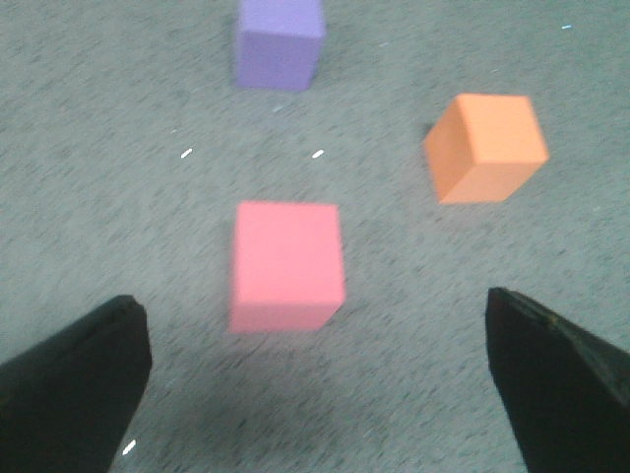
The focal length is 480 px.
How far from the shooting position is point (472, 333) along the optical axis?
1.129 feet

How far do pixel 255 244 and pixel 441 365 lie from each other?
0.16 metres

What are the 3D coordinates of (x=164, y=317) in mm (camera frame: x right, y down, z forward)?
(-94, 64, 302)

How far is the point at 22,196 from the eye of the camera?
31.7 centimetres

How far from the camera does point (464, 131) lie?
0.35 m

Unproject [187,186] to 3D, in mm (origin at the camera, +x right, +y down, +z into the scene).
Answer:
(-92, -20, 346)

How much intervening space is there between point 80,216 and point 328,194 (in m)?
0.17

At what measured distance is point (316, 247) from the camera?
27.9 cm

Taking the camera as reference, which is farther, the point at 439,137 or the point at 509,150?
the point at 439,137

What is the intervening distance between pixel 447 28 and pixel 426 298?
0.29 metres

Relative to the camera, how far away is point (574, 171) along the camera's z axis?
0.44 metres

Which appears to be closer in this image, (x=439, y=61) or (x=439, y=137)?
(x=439, y=137)

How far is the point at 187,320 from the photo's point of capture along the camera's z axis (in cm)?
30.4

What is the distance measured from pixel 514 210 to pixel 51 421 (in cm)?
39.4

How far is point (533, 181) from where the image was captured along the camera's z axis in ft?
1.39

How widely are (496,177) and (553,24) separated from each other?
11.06 inches

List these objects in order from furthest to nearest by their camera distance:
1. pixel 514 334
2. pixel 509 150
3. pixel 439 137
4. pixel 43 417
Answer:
1. pixel 439 137
2. pixel 509 150
3. pixel 514 334
4. pixel 43 417

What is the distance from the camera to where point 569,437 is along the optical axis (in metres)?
0.07

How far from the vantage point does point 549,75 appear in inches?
19.51

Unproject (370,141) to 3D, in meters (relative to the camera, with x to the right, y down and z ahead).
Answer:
(0.046, -0.061, 0.404)

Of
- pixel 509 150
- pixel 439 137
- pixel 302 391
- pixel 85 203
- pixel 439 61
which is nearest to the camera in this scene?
pixel 302 391

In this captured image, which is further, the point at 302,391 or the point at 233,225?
the point at 233,225

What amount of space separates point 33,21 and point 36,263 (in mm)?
207
